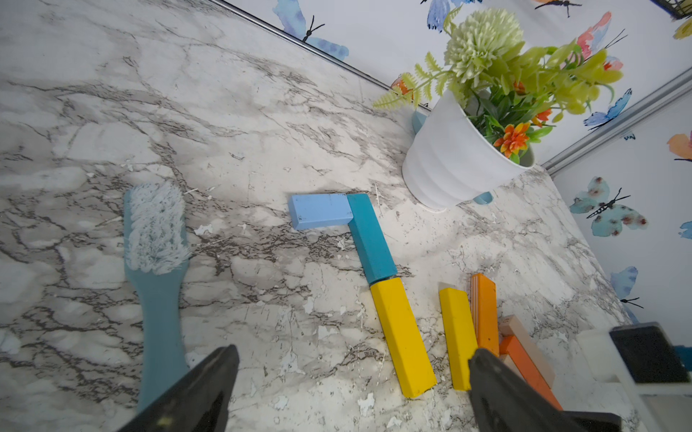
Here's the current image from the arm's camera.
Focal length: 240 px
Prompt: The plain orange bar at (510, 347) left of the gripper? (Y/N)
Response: N

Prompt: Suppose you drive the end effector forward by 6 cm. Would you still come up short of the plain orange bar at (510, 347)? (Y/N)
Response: Y

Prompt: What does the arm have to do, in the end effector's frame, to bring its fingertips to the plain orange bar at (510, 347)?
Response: 18.0 cm to the right, 15.4 cm down and 12.0 cm forward

